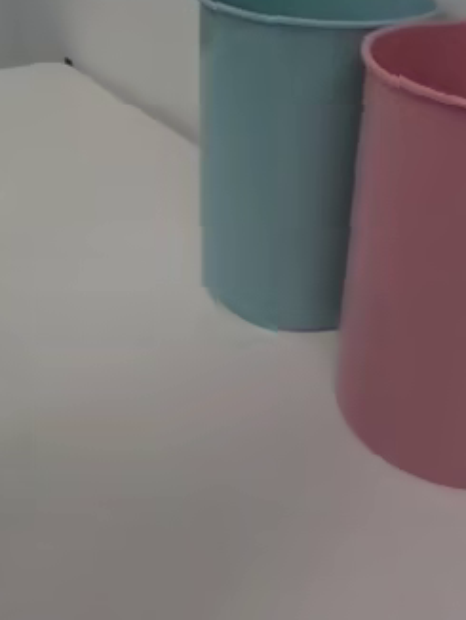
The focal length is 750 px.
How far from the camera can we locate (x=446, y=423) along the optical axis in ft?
1.334

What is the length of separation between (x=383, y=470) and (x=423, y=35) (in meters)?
0.252

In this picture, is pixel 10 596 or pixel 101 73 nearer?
pixel 10 596

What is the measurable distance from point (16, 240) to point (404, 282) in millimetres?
371

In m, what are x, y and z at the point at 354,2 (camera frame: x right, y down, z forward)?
(0.091, -0.229, 0.537)

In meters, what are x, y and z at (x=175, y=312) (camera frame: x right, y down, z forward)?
(-0.042, 0.001, 0.553)

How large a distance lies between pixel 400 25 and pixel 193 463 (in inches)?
10.80

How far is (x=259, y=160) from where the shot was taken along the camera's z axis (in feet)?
1.542

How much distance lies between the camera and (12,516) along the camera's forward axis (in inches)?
15.83

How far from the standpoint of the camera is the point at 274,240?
499mm

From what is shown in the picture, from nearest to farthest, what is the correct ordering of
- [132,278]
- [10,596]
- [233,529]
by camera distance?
[10,596] → [233,529] → [132,278]

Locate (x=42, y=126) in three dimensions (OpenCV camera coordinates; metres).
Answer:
(-0.217, -0.210, 0.837)

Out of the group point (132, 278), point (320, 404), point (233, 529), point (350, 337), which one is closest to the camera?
point (233, 529)

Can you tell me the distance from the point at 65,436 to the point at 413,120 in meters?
0.267

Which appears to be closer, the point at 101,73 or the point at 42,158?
the point at 42,158

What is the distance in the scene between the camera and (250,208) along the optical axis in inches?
19.46

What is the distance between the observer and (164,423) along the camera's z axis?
46.0 centimetres

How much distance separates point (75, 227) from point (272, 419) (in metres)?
0.283

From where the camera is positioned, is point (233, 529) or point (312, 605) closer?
point (312, 605)

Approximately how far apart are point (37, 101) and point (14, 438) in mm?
573

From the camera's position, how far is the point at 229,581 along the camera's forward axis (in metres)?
0.376

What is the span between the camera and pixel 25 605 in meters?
0.362

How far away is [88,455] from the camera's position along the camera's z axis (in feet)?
1.439
